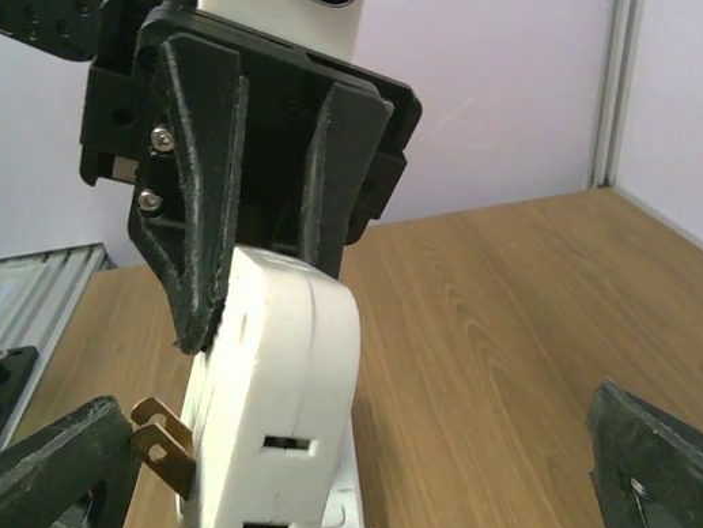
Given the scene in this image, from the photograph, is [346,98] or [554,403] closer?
[346,98]

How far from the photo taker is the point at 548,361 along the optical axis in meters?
0.46

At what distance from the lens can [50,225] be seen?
27.71 inches

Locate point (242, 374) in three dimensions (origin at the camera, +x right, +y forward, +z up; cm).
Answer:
(-1.6, 7.8, -1.6)

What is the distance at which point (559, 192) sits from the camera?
2.594ft

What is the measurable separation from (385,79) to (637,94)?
64.4 centimetres

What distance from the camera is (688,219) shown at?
634 mm

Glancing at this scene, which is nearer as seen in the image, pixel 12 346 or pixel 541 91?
pixel 12 346

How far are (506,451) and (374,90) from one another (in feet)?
1.04

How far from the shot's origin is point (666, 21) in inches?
23.61

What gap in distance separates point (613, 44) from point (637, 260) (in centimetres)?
30.3

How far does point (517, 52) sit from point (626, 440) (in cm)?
68.5

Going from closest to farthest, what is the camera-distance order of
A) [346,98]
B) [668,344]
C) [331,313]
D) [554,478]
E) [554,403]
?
[331,313], [346,98], [554,478], [554,403], [668,344]

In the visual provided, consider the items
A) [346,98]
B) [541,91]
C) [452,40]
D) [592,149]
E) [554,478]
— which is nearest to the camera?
[346,98]

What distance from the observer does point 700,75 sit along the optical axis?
56.9 cm

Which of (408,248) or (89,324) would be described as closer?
(89,324)

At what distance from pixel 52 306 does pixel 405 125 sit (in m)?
0.57

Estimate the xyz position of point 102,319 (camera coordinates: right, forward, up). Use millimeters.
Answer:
(-271, 584, -60)

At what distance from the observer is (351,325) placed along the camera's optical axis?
0.270 ft

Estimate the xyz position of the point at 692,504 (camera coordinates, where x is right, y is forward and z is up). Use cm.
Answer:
(4.3, 6.8, -3.1)

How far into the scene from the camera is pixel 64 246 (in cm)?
72.3

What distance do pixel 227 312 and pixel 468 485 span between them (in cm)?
32.2

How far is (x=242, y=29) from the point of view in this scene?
157 mm
